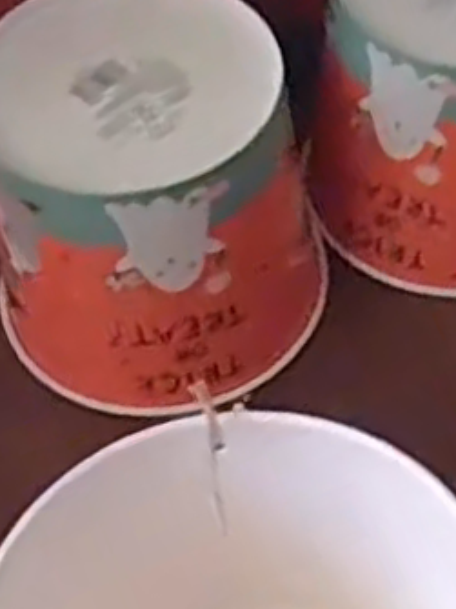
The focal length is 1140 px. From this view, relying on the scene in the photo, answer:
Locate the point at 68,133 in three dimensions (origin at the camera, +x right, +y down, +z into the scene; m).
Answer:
(-0.064, -0.069, 0.481)

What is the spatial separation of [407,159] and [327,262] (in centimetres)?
8.3

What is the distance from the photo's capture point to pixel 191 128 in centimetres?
48.0

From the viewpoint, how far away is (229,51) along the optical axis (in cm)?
49.6

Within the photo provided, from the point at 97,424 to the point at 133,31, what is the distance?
17.8cm

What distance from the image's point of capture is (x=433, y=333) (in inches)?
21.62

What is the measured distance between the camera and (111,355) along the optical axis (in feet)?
1.730

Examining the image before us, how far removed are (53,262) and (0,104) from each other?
68mm

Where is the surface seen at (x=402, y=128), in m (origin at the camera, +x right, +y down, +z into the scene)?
(0.078, -0.079, 0.512)

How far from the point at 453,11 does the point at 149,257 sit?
0.572 feet

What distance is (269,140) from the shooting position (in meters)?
0.476

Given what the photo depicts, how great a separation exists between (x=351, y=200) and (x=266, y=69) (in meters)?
0.110

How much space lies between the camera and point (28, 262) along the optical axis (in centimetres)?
50.1

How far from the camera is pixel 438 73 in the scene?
0.480 m

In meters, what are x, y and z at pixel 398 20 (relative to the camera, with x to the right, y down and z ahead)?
(0.074, -0.122, 0.496)

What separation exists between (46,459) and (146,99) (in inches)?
6.63

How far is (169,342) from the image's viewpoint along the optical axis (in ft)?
1.682

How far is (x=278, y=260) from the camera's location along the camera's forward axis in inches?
20.56
